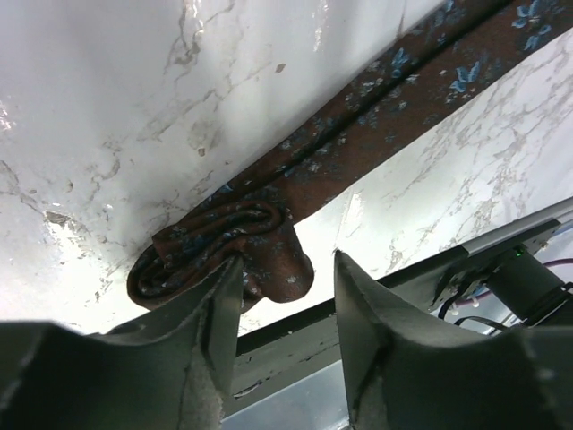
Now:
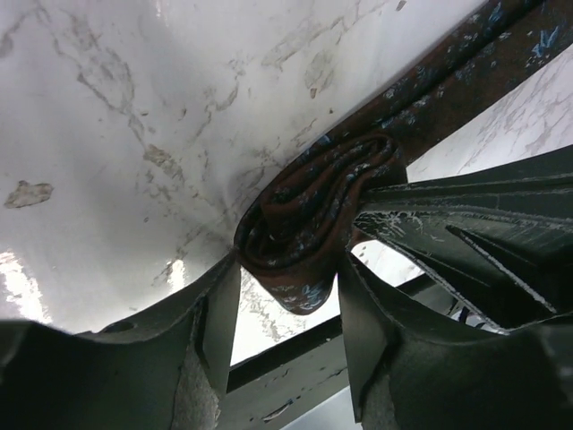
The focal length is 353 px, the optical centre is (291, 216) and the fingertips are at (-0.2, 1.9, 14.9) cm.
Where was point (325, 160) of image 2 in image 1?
[228, 210]
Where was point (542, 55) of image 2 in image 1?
[464, 89]
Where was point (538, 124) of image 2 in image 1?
[505, 135]
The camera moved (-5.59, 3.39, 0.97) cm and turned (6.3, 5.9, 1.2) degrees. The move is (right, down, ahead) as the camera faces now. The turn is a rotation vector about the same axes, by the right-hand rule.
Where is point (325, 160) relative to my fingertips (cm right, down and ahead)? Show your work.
Match in image 1: (228, 210)
Lens distortion: small
With the camera's turn undone = (228, 210) rotated by (-6.3, -5.9, -1.2) degrees = (190, 251)
Disparity in x = 190 - 325 = -135 px
Pixels from centre = 190 - 291 = -101 px
Depth = (focal length · move right - pixels from centre · move ahead) / disparity = (353 · (-5.59) - (-101) · 0.97) / (-135) = (-1973.27 - (-97.97)) / (-135) = -1875.3 / (-135) = 13.9 cm
Right of the camera = (x - centre x) · depth / focal length = (325 - 291) · 13.9 / 353 = 1.3 cm
Down from the camera = (y - centre y) · depth / focal length = (160 - 216) · 13.9 / 353 = -2.2 cm
From the fingertips = (right, down, depth) - fingertips = (1.3, -2.2, 13.9) - (-0.2, 1.9, 14.9) = (1.5, -4.1, -1.0) cm
If I closed now, would that point be between the fingertips? no
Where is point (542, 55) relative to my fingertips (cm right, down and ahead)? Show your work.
Match in image 1: (464, 89)
Lens distortion: small
With the camera's turn undone = (464, 89) rotated by (-6.3, -5.9, -1.2) degrees = (414, 133)
Disparity in x = 414 - 542 = -128 px
Pixels from centre = 414 - 291 = 123 px
Depth = (focal length · move right - pixels from centre · move ahead) / disparity = (353 · (-5.59) - 123 · 0.97) / (-128) = (-1973.27 - 119.31) / (-128) = -2092.58 / (-128) = 16.3 cm
Right of the camera ≈ 11.7 cm
Down from the camera ≈ -7.6 cm
From the fingertips = (right, down, depth) - fingertips = (11.7, -7.6, 16.3) - (-0.2, 1.9, 14.9) = (11.9, -9.5, 1.4) cm
If I closed now, would that point be between the fingertips? no
